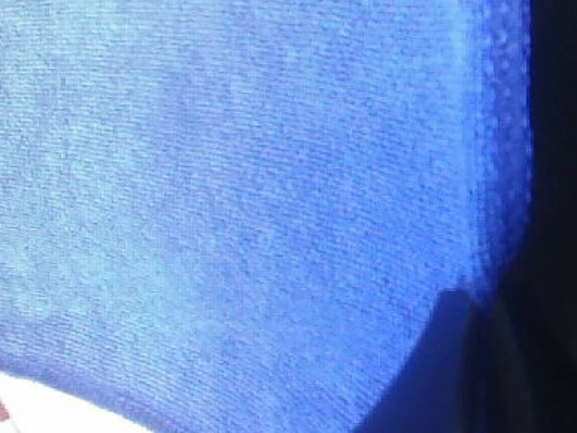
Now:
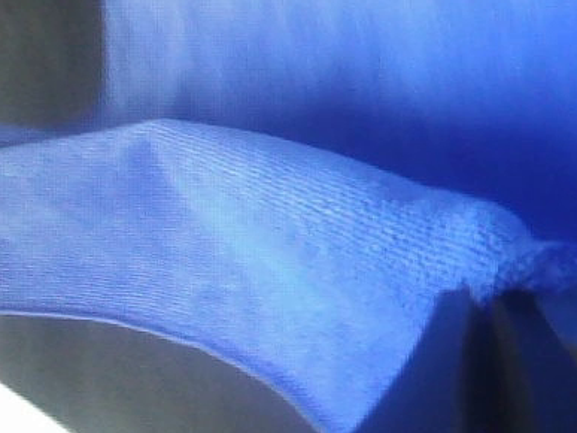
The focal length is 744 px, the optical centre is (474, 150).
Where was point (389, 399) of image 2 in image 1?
on the gripper
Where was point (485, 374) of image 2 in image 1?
on the gripper
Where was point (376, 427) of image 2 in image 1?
on the gripper
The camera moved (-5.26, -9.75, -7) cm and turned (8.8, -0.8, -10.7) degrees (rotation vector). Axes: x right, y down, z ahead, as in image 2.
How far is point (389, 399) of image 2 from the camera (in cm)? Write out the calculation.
In image 1: it moves with the camera, so can't triangulate
Estimated depth ~ 8.4 cm
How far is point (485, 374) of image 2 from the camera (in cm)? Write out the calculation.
In image 1: it moves with the camera, so can't triangulate
Estimated depth ~ 10.3 cm
